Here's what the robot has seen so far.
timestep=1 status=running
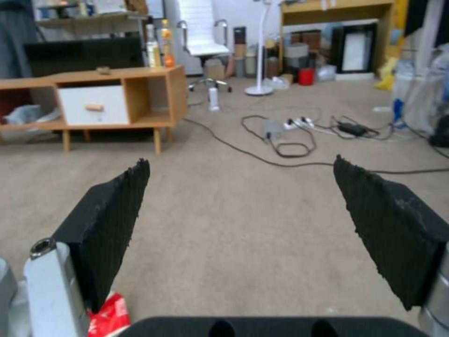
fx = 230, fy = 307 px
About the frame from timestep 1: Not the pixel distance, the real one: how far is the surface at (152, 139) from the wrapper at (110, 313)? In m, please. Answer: 1.20 m.
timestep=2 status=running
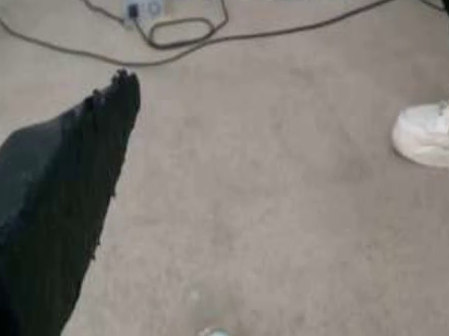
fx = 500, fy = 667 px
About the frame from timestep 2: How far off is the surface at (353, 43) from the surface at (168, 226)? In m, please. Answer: 0.71 m.
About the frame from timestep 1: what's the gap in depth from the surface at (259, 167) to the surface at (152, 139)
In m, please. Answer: 0.44 m.
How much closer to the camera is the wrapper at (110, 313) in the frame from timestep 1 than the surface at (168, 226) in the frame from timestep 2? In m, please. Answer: 0.26 m.
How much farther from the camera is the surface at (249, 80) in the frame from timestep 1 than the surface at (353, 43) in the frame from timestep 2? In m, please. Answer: 2.06 m.
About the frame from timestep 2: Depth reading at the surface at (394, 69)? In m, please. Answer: 1.15 m.
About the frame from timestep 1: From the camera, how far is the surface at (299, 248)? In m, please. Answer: 0.76 m.
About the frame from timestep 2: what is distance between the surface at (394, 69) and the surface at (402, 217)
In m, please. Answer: 0.47 m.
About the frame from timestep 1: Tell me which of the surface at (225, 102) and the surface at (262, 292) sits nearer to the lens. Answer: The surface at (262, 292).
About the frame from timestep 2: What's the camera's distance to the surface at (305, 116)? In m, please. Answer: 1.04 m.
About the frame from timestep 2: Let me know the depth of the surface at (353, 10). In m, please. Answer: 1.47 m.
